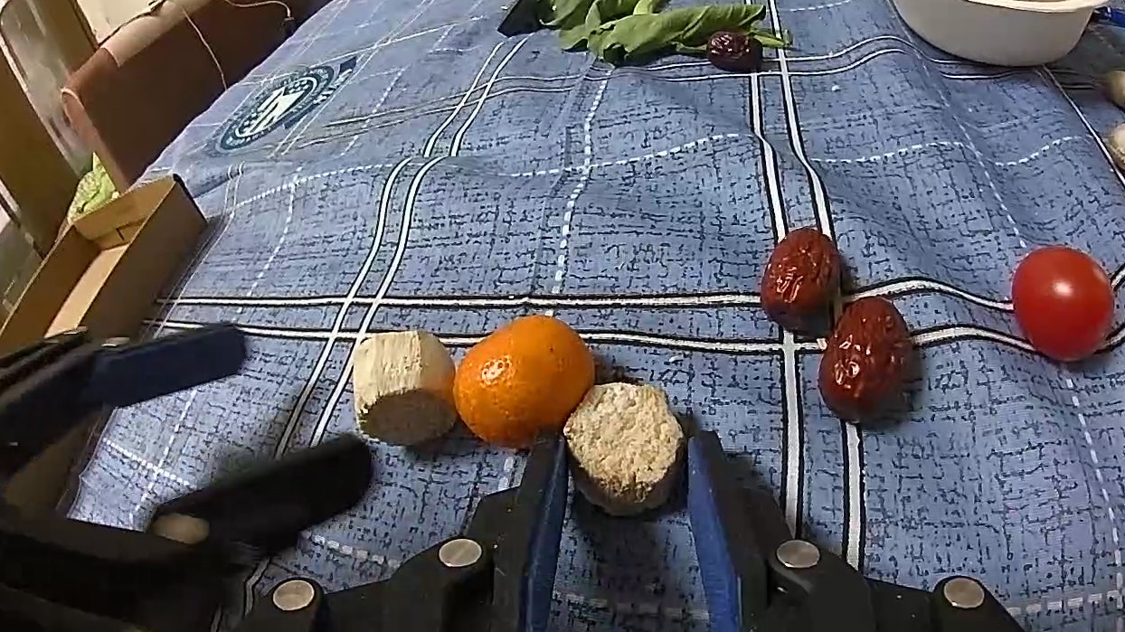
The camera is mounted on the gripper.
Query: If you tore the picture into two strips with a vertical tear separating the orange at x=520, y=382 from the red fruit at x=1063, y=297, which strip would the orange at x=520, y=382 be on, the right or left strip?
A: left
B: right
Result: A
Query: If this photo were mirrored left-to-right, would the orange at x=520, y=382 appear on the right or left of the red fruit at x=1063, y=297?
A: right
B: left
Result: A
